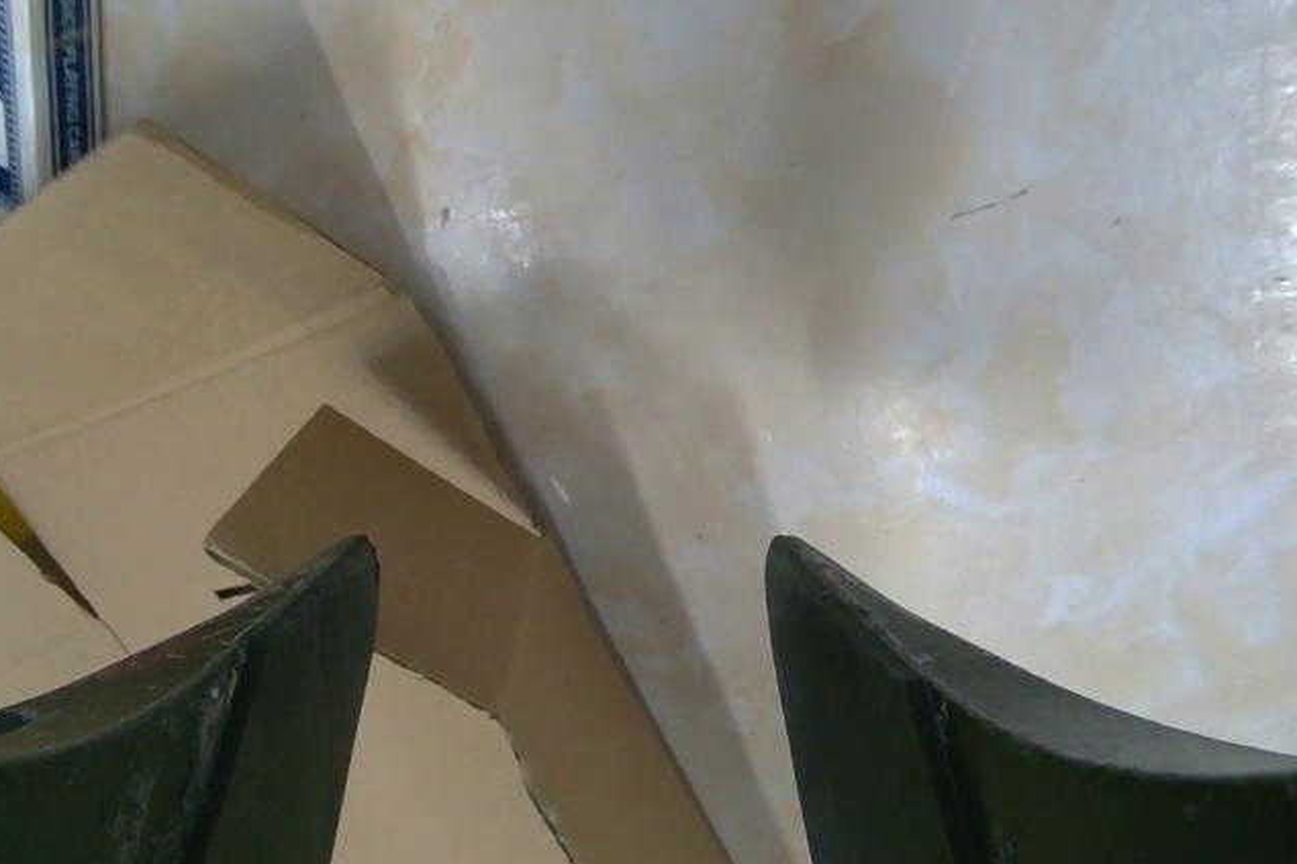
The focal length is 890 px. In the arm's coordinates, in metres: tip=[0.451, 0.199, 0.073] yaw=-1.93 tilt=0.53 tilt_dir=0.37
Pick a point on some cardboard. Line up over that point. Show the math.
Cardboard: pixel (195, 385)
Where the gripper would land: (663, 420)
Offset right in the image ≈ -0.123 m
Offset up in the image ≈ -0.009 m (measured in the arm's xy plane; from this camera angle, the point appears above the landing spot)
Image right, in the arm's axes = (cos(yaw), sin(yaw)) = (cos(-1.93), sin(-1.93)) = (-0.352, -0.936)
Image up, in the arm's axes = (-sin(yaw), cos(yaw)) = (0.936, -0.352)
Move = offset right × image right + offset up × image up = -0.123 × (-0.352, -0.936) + (-0.009) × (0.936, -0.352) = (0.035, 0.118) m
New position = tip + move = (0.451, 0.199) + (0.035, 0.118) = (0.486, 0.317) m
Length of the move = √(0.035² + 0.118²) = 0.123 m
Lined up before moving (within 0.02 m)? 0.123 ≥ 0.02, so no
